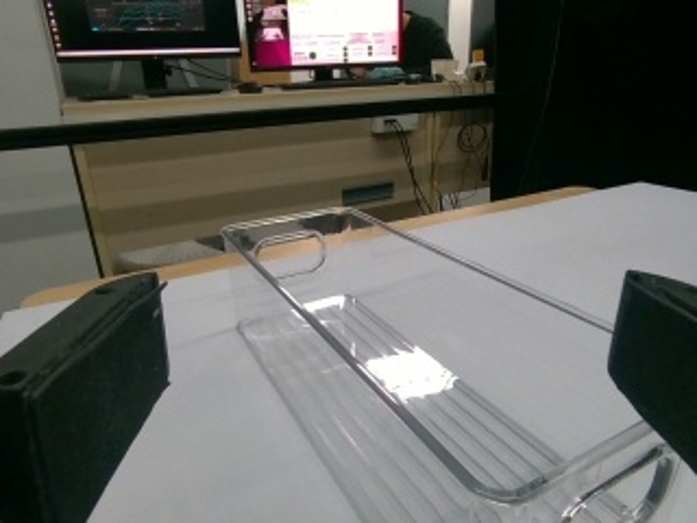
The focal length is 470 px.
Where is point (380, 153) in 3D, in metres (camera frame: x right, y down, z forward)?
(0.111, -0.382, 1.677)

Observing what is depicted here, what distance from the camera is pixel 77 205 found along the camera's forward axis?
1.259m

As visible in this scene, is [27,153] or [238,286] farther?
[27,153]

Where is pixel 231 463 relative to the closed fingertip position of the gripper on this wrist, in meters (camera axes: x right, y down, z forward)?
(-0.062, 0.089, 0.109)

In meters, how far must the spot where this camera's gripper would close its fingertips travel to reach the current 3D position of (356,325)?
0.222

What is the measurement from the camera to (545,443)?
228 mm

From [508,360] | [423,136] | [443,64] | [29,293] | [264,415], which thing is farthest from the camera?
[443,64]

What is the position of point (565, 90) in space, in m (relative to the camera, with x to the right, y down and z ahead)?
(0.673, -0.531, 1.476)

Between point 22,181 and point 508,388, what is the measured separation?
132.6 cm

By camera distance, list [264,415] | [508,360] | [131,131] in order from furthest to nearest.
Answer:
[131,131]
[508,360]
[264,415]

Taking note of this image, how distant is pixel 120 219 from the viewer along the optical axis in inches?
53.51

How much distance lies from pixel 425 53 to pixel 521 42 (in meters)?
0.973

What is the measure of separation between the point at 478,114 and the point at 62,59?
1.456 meters

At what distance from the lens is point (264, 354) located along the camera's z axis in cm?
29.7

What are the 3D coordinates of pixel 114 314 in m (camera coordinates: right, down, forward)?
(-0.038, 0.009, 0.076)

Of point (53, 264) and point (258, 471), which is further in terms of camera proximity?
point (53, 264)

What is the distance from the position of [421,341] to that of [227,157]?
4.102 ft

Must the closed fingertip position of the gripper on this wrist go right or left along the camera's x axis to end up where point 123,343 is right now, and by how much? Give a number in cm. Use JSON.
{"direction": "left", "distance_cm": 4.4}

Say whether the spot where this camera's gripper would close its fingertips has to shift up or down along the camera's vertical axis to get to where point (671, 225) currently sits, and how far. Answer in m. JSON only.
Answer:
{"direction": "up", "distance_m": 0.046}

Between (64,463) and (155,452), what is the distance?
7.67 inches

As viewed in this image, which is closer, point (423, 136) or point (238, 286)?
point (238, 286)

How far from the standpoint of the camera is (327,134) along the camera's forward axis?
5.108 ft

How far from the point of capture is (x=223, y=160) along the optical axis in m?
1.431

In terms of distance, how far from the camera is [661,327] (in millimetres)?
83

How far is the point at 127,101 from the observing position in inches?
51.21

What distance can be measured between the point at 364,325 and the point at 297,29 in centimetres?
169.4

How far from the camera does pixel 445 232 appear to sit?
20.64 inches
